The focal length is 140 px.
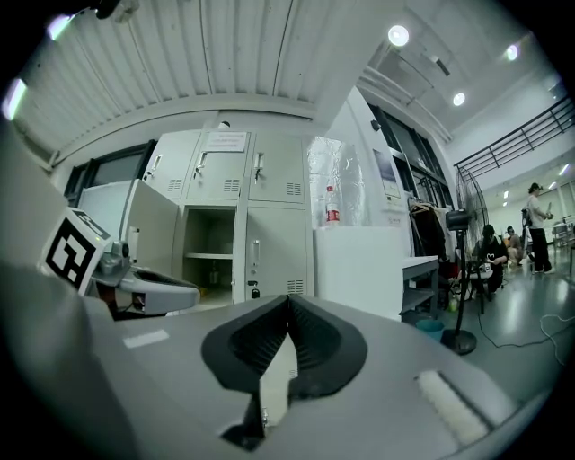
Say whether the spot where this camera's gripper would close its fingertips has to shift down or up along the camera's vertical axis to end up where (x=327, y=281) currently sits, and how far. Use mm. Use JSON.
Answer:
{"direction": "down", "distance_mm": 166}

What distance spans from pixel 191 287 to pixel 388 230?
2.725 ft

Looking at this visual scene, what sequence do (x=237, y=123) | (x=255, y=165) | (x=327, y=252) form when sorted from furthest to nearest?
1. (x=237, y=123)
2. (x=255, y=165)
3. (x=327, y=252)

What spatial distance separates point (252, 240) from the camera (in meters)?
0.55

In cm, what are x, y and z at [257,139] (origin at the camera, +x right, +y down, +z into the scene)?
(-17.4, -48.3, 64.7)

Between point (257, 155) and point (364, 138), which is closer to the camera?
point (257, 155)

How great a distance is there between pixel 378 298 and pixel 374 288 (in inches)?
2.64

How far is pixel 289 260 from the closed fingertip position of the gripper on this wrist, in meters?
0.47

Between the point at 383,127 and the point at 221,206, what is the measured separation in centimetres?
372.3

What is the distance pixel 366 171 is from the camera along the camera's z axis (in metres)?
1.35

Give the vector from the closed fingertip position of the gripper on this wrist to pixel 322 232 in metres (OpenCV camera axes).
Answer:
(0.153, -0.038, 0.474)

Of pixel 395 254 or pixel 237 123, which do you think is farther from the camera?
pixel 237 123

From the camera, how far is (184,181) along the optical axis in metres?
0.53

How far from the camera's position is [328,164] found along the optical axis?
2.497 ft

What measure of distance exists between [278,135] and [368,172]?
118.3 centimetres

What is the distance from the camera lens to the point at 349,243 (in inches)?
22.63

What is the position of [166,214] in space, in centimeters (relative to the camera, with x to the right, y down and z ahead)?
(-49.5, -5.9, 43.5)

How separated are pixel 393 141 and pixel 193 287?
3.66 meters

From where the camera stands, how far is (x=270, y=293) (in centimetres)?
52.5

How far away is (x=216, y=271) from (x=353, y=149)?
1.30 metres

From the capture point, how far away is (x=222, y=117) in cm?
114.7

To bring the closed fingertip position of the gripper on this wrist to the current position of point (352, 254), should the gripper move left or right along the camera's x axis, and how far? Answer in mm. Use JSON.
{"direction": "right", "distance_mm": 289}

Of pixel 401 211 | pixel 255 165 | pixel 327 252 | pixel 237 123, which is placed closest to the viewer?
pixel 327 252

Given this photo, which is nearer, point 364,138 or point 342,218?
point 342,218

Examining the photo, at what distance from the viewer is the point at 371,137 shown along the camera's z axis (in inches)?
59.86

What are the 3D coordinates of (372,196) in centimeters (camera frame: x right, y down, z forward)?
(88.9, -35.0, 130.5)

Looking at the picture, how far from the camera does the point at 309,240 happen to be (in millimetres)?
603
